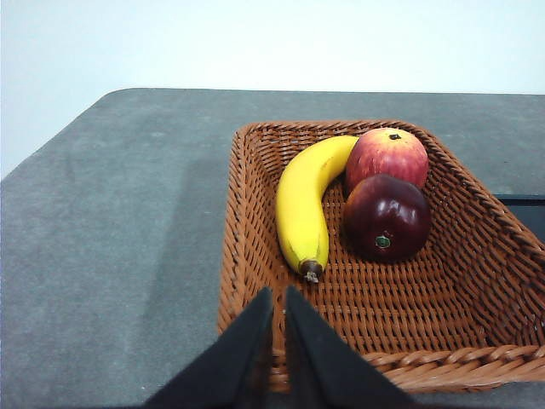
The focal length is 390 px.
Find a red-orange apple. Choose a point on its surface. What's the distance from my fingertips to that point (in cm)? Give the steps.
Where the fingertips would meet: pixel (281, 297), depth ~ 12.3 cm
Red-orange apple: pixel (387, 158), depth ~ 32.6 cm
Forward = object depth - fingertip depth = 32.6 - 12.3 = 20.3 cm
Right of the fingertips ~ 9.1 cm
Down from the fingertips ~ -6.8 cm
Straight-line distance = sqrt(forward**2 + right**2 + down**2) = sqrt(20.3**2 + 9.1**2 + (-6.8)**2) = 23.3 cm
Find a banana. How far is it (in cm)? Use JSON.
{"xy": [303, 204], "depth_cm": 30.6}
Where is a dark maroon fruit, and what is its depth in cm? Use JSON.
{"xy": [384, 217], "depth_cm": 28.0}
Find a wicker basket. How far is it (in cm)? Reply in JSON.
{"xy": [477, 280], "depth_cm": 27.1}
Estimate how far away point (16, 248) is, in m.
0.33
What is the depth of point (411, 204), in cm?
28.2
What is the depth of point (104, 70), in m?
0.70
